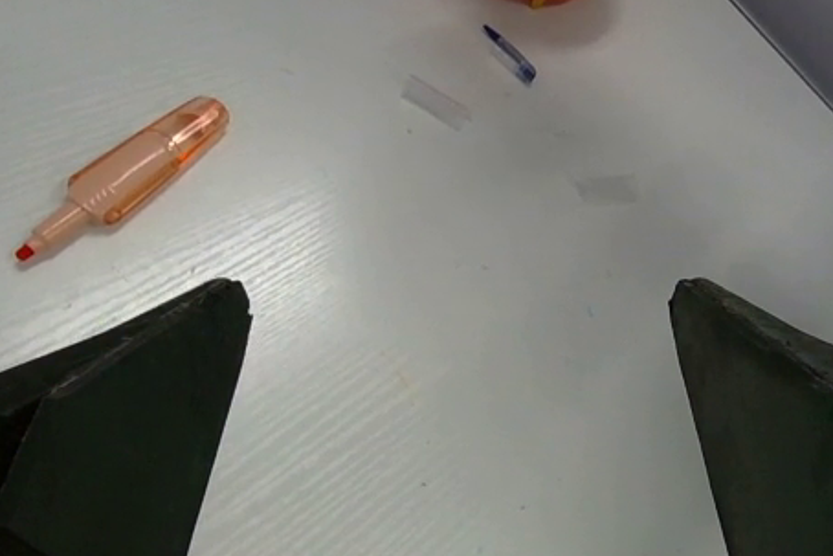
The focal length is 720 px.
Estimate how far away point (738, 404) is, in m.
0.117
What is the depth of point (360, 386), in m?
0.326
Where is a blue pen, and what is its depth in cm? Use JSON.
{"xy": [514, 61], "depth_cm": 48.3}
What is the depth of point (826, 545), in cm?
8.8
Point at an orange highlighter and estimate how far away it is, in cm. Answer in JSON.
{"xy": [107, 189], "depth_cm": 30.9}
